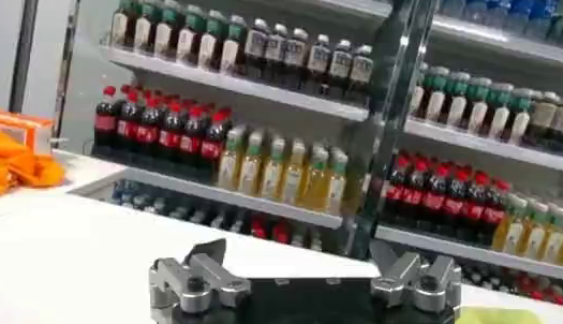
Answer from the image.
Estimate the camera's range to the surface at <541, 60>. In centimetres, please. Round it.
122 cm
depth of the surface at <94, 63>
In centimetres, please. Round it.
119 cm
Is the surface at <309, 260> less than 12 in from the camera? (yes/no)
no
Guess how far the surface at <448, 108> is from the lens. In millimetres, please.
1191 mm
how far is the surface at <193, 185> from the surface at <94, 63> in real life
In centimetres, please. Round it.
54 cm
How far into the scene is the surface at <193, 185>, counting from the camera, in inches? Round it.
45 in
